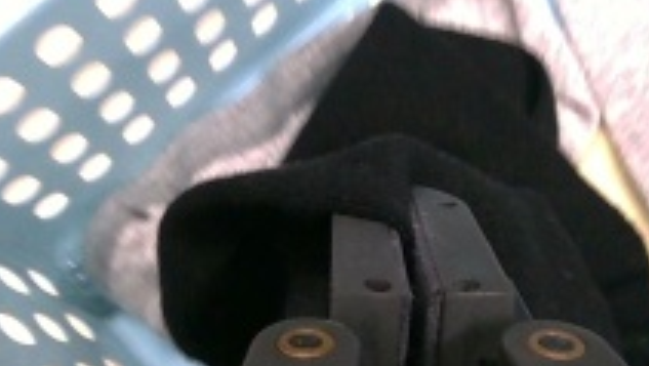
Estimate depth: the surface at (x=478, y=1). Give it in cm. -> Approximately 19.7cm
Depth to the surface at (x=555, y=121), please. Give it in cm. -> Approximately 17.2cm
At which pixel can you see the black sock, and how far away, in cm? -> (x=438, y=106), 16.7cm
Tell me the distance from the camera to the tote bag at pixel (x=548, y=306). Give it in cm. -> I can't tell, because I don't see any tote bag.
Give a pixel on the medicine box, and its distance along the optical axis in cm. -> There isn't a medicine box in this view.
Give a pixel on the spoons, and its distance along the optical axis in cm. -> I'd need a view that shows the spoons, and this one doesn't.
